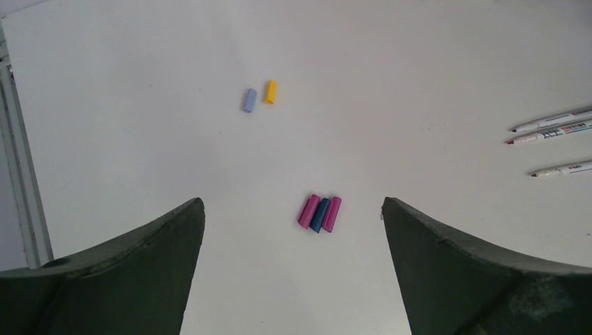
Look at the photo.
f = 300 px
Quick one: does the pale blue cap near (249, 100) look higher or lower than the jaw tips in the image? The pale blue cap near (249, 100) is higher in the image.
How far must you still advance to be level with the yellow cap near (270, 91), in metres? In the gripper's forward direction, the gap from the tips to the yellow cap near (270, 91) measures 0.251 m.
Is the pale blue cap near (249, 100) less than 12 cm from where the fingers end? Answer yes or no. no
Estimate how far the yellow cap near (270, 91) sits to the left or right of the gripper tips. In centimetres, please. For the fingers to line up with the yellow cap near (270, 91), the hand should shift 3.4 cm to the left.
